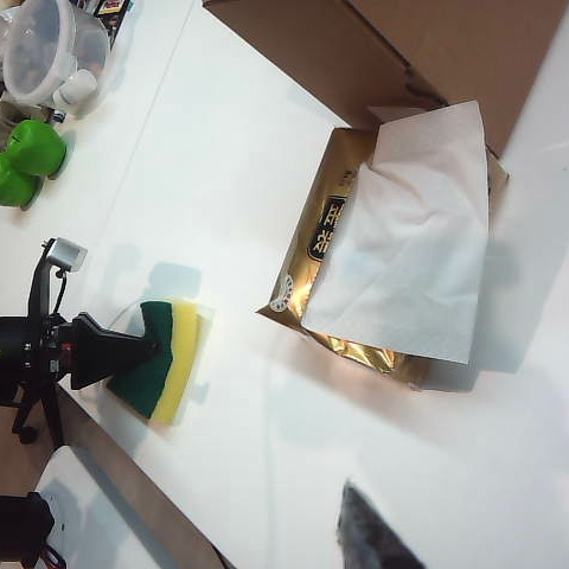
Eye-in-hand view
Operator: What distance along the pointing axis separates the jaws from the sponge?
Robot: Roughly 305 millimetres.
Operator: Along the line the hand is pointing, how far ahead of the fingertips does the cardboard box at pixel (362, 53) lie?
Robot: That'd be 216 millimetres.
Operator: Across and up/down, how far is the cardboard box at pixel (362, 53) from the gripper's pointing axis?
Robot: Move the gripper 73 millimetres to the right and 40 millimetres up.
